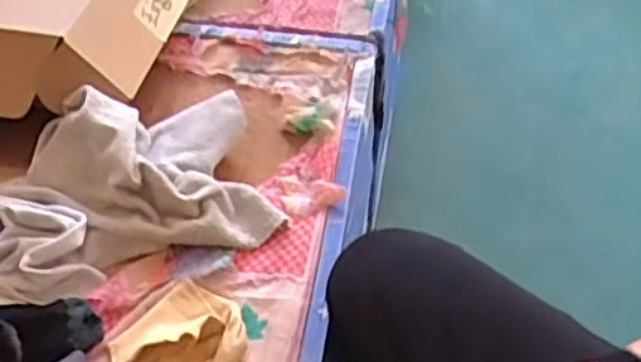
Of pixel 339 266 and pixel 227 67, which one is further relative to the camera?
pixel 227 67

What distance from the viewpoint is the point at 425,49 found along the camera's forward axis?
5.628ft

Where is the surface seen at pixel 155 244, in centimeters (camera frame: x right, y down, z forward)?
(-14.8, 5.7, 68.4)

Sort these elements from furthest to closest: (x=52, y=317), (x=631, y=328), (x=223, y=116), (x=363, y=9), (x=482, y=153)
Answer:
(x=482, y=153) → (x=631, y=328) → (x=363, y=9) → (x=223, y=116) → (x=52, y=317)

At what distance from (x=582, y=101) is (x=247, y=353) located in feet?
3.88

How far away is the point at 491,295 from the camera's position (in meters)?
0.62

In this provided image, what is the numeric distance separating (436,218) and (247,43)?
632 mm

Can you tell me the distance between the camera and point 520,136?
61.30 inches

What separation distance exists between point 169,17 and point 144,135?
0.19 metres

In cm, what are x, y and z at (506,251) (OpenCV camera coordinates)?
(34.9, 13.2, 140.9)

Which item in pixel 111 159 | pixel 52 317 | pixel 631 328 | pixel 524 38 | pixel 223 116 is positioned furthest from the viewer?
pixel 524 38

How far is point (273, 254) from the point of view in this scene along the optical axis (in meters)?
0.69

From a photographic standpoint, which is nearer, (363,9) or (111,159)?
(111,159)

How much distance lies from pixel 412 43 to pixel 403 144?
337 millimetres

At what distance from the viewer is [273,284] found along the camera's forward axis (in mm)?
672

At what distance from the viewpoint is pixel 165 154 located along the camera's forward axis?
73.1cm

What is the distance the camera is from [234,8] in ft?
3.09

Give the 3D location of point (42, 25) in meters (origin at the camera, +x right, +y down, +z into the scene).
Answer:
(-0.351, -0.195, 0.987)

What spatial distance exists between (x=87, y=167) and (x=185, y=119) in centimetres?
11.0

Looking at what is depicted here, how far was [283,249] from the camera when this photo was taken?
2.288 ft

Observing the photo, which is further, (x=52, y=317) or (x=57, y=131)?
(x=57, y=131)

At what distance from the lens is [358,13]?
0.94 meters

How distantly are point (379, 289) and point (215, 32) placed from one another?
0.41 m
